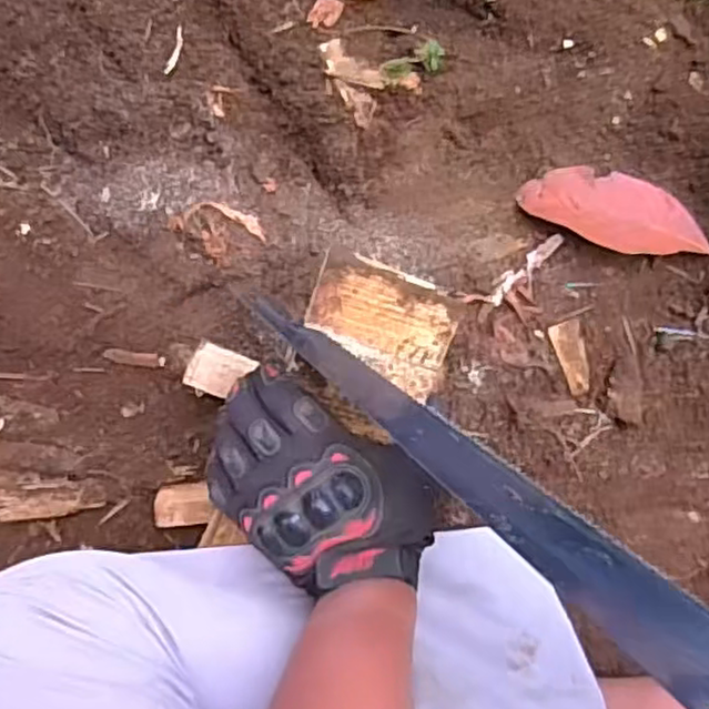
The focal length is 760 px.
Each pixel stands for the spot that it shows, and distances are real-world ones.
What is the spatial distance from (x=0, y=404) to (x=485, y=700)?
0.426 m

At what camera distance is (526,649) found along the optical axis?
0.512m

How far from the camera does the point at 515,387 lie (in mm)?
586

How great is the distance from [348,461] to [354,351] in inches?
2.62

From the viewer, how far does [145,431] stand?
603mm

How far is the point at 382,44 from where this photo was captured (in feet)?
2.110

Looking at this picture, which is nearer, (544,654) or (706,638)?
(706,638)

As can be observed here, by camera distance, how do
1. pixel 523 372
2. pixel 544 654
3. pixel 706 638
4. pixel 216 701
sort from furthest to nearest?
1. pixel 523 372
2. pixel 544 654
3. pixel 216 701
4. pixel 706 638

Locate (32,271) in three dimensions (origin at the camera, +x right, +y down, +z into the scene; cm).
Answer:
(-26.2, -6.8, 61.9)

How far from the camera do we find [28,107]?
0.643m

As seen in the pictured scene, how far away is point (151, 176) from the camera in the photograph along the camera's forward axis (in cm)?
62.7

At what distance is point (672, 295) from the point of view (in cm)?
59.0

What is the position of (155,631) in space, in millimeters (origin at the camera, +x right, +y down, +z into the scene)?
(-104, 145, 407)

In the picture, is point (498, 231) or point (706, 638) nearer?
point (706, 638)

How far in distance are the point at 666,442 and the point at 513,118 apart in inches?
11.30

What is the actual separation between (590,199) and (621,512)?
0.243 m

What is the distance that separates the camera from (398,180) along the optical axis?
2.007ft

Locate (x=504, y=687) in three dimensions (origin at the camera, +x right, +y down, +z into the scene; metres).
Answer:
(0.094, 0.208, 0.484)

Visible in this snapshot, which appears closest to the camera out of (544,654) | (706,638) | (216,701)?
(706,638)

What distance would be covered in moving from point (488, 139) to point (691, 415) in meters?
0.271

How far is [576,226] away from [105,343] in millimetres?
383

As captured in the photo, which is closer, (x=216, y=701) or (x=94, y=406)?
(x=216, y=701)

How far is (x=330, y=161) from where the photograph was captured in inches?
24.54
